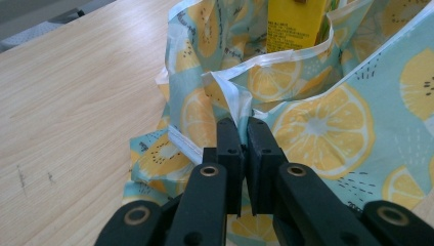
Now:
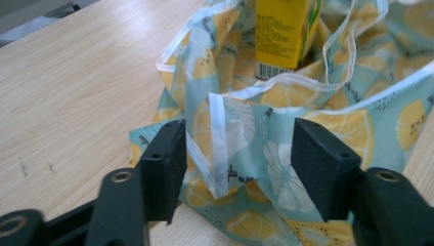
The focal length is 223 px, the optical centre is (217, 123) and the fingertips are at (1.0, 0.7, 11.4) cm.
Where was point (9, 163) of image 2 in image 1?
[7, 172]
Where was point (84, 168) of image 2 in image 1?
[85, 178]
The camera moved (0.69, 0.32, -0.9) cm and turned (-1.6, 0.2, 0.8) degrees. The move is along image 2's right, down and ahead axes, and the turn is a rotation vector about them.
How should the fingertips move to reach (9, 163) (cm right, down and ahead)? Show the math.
Match in image 1: (7, 172)
Lens distortion: small
Without the rotation = (7, 172) rotated by (1.6, -0.2, -0.8) degrees = (7, 169)
Disparity in y = 169 − 163 = 6 px, too small to triangulate
Depth by eye ≈ 21.5 cm
Right of the camera ≈ -20.2 cm
Down from the camera ≈ 3.9 cm
From the fingertips = (right, down, depth) − fingertips = (-20.2, 3.9, 21.5) − (1.0, 0.7, 11.4) = (-21.2, 3.2, 10.1) cm
Between the fingers? no
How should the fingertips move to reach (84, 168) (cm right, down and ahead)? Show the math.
Match in image 1: (85, 178)
Lens distortion: small
Without the rotation = (85, 178) rotated by (1.6, -0.2, -0.8) degrees = (86, 173)
Disparity in y = 173 − 168 = 5 px, too small to triangulate
Depth by eye ≈ 20.0 cm
Right of the camera = (x − centre x) × depth ÷ focal length = (84 − 217) × 20.0 ÷ 223 = -11.9 cm
Down from the camera = (y − centre y) × depth ÷ focal length = (168 − 123) × 20.0 ÷ 223 = 4.0 cm
From the fingertips = (right, down, depth) − fingertips = (-11.9, 4.0, 20.0) − (1.0, 0.7, 11.4) = (-12.9, 3.3, 8.6) cm
Between the fingers? no
